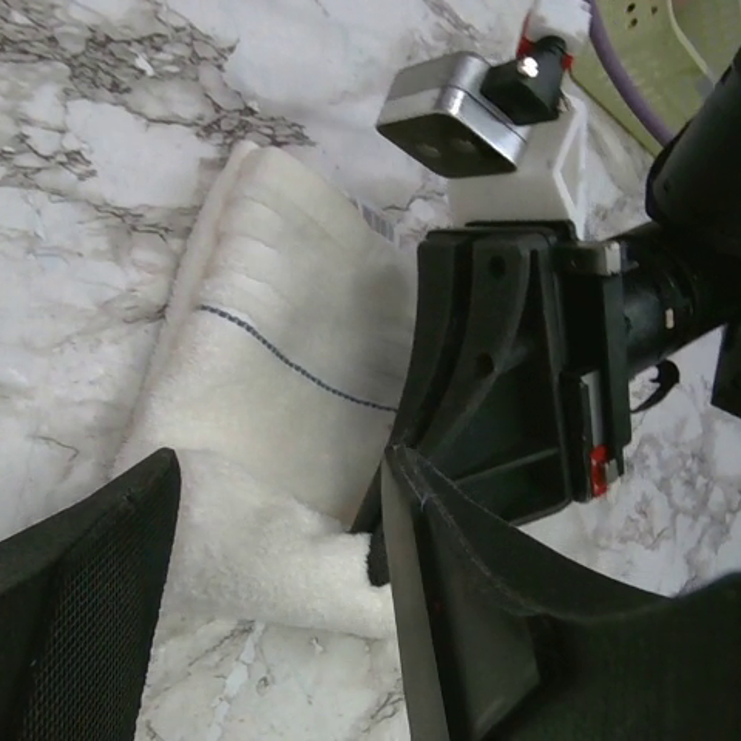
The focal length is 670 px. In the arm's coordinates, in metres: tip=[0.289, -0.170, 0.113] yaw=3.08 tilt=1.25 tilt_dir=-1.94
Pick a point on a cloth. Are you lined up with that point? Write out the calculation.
Cloth: pixel (275, 377)
Going straight down, the gripper lands at: (83, 493)
Error right in the picture ≈ 0.062 m
Error up in the picture ≈ 0.046 m
Picture right, in the arm's axes = (cos(yaw), sin(yaw)) = (cos(3.08), sin(3.08)) = (-0.998, 0.062)
Picture up, in the arm's axes = (-sin(yaw), cos(yaw)) = (-0.062, -0.998)
Move = error right × picture right + error up × picture up = 0.062 × (-0.998, 0.062) + 0.046 × (-0.062, -0.998) = (-0.065, -0.042) m
New position = tip + move = (0.289, -0.170) + (-0.065, -0.042) = (0.224, -0.212) m
Length of the move = √((-0.065)² + (-0.042)²) = 0.077 m
Lined up (within 0.02 m)? 0.077 ≥ 0.02, so no
